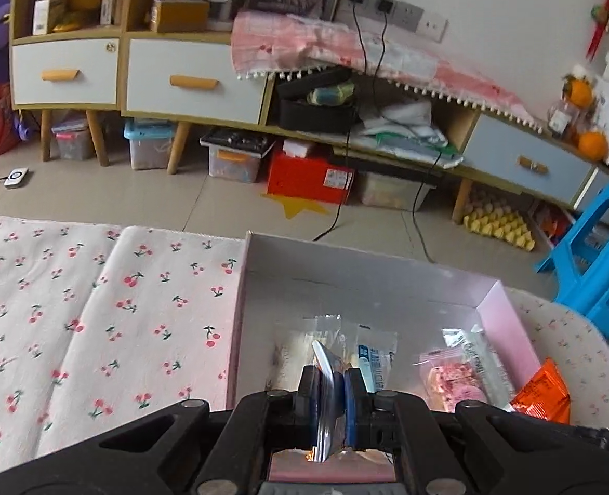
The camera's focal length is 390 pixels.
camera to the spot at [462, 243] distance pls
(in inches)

43.5 in

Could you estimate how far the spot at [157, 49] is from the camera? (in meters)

0.815 m

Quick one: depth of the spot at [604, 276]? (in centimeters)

74.8 cm

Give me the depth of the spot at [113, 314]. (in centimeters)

27.8 cm

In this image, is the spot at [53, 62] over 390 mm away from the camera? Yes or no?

Yes

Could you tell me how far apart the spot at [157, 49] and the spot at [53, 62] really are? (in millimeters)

318 mm

